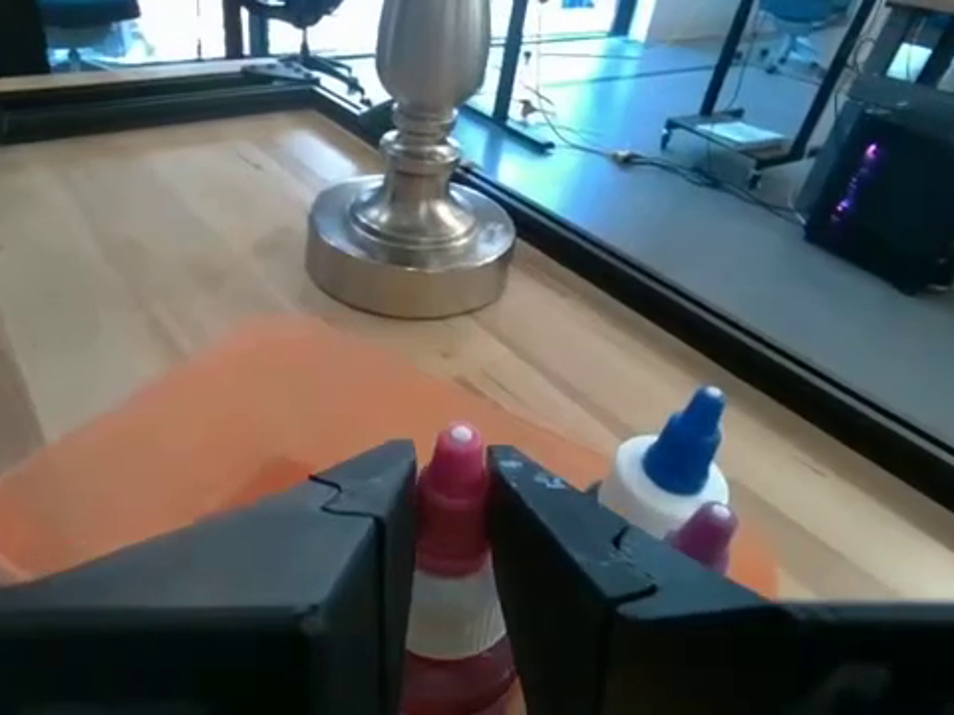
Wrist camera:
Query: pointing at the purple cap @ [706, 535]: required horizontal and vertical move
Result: The offset is 0.057 m right and 0.030 m down.
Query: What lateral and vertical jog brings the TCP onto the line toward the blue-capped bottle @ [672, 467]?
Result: The move is 0.052 m right and 0.018 m down.
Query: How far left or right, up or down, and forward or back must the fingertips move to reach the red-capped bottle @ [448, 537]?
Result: The move is 0.003 m left, 0.004 m down and 0.014 m back.
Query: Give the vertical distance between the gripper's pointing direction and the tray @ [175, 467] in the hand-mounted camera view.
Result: Just 0.077 m down.
